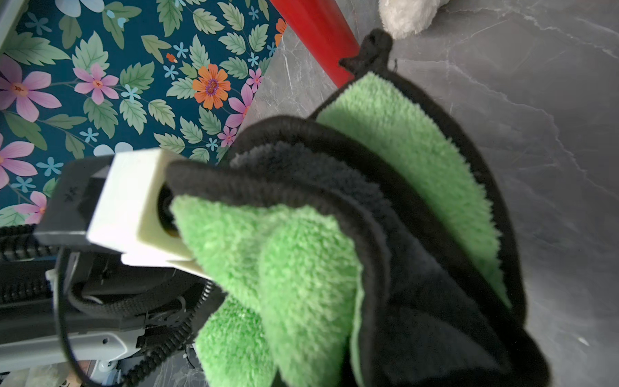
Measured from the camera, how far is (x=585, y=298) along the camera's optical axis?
195 millimetres

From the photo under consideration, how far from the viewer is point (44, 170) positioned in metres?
0.461

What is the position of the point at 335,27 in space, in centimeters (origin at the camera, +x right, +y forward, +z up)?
(3.5, 31.2, 21.0)

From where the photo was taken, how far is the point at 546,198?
0.225 m

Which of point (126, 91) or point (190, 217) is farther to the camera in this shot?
point (126, 91)

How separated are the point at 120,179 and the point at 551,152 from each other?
1.146 feet

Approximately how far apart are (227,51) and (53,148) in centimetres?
41.3

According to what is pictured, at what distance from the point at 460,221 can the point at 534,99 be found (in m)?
0.287

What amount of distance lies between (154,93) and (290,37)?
340 mm

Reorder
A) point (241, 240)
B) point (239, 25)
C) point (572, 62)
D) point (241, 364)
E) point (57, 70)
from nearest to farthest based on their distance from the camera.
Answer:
point (241, 240)
point (241, 364)
point (572, 62)
point (57, 70)
point (239, 25)

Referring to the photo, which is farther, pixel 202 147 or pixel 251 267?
pixel 202 147

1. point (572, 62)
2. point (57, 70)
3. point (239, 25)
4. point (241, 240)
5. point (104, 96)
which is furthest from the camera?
point (239, 25)

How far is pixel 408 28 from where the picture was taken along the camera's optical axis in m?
0.264

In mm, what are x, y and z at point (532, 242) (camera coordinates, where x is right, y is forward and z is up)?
(219, 224, -45)

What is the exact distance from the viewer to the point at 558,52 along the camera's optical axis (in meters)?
0.249

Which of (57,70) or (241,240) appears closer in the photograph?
(241,240)

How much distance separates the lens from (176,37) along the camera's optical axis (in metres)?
0.519

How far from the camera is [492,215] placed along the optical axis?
74 millimetres

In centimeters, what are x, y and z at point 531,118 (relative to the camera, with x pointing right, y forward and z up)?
(24.3, 24.9, 7.6)

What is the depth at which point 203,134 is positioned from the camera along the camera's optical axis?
631 mm

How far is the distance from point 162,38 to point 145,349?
55.9 centimetres

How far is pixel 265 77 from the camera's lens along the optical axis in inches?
23.16

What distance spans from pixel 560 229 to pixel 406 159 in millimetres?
250
